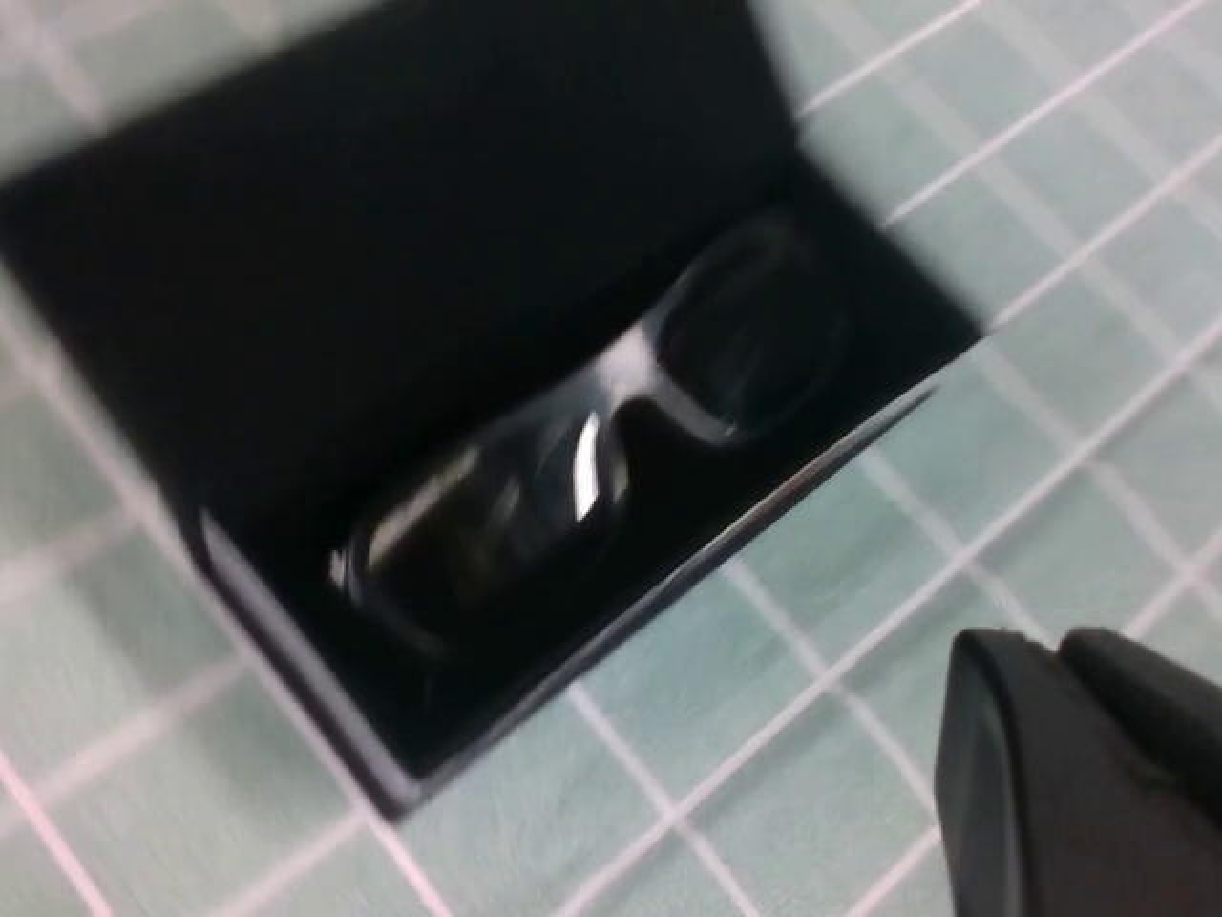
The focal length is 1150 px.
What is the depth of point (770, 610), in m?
0.261
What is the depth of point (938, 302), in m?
0.254
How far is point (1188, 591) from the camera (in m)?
0.284
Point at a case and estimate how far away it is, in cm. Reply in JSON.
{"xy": [308, 272], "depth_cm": 20.8}
